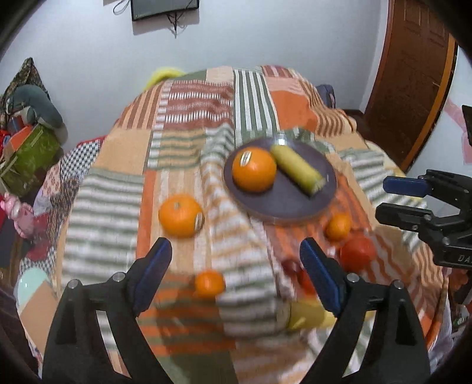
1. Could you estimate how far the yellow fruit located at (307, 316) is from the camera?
133 mm
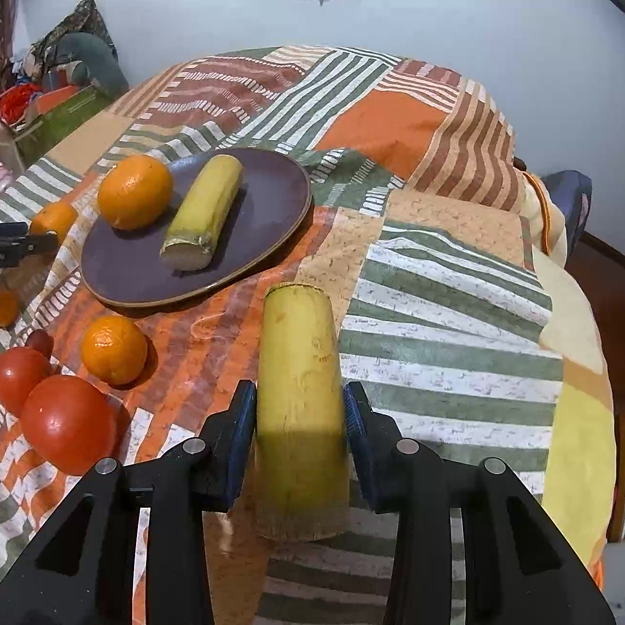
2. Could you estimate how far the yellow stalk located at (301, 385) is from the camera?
95 mm
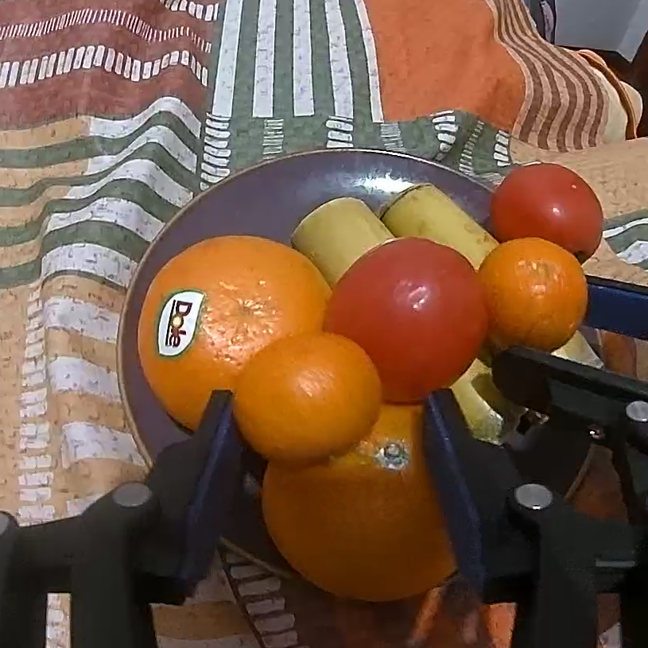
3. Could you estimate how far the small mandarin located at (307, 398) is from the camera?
100 mm
